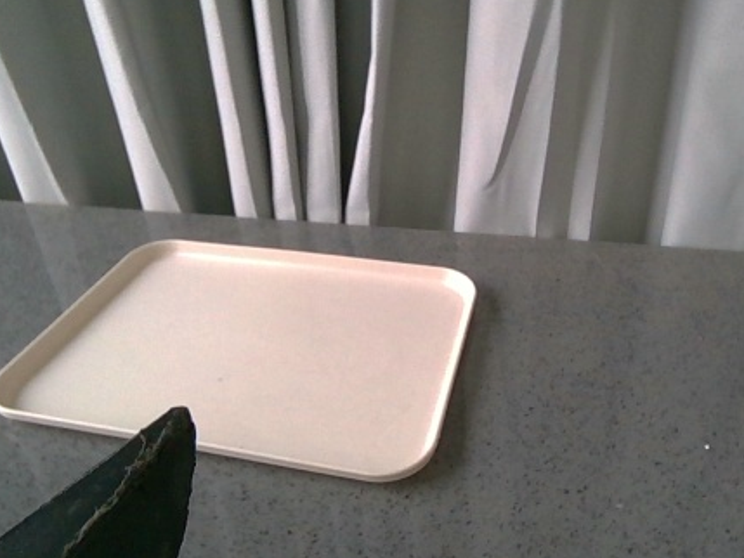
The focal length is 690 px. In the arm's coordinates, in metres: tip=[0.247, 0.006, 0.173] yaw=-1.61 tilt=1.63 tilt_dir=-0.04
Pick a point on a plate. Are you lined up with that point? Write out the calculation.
Plate: pixel (311, 363)
Going straight down, the gripper lands: below the picture
Offset right in the picture ≈ -0.096 m
Offset up in the picture ≈ 0.328 m
Picture right, in the arm's axes = (cos(yaw), sin(yaw)) = (cos(-1.61), sin(-1.61)) = (-0.039, -0.999)
Picture up, in the arm's axes = (-sin(yaw), cos(yaw)) = (0.999, -0.039)
Move = offset right * picture right + offset up * picture up = -0.096 * (-0.039, -0.999) + 0.328 * (0.999, -0.039) = (0.331, 0.083) m
New position = tip + move = (0.247, 0.006) + (0.331, 0.083) = (0.578, 0.089) m
Distance to move = sqrt(0.331^2 + 0.083^2) = 0.341 m
Lined up (within 0.02 m)? 0.341 >= 0.02, so no
